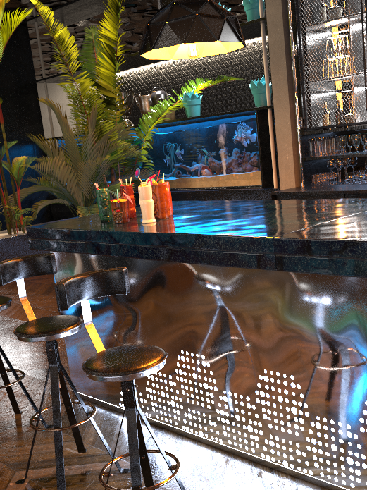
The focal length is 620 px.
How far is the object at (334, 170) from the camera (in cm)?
587.1
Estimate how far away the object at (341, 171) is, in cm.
580.5
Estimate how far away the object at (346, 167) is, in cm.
587.5
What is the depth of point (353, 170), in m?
5.908
